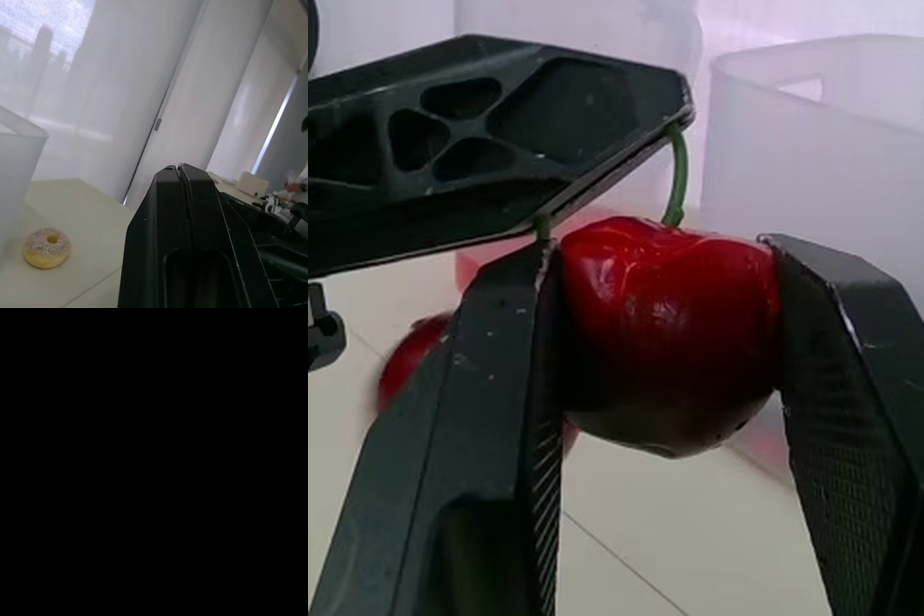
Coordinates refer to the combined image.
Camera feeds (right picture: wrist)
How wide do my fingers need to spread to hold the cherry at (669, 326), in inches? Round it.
1 in

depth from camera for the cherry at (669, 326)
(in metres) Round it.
0.08 m

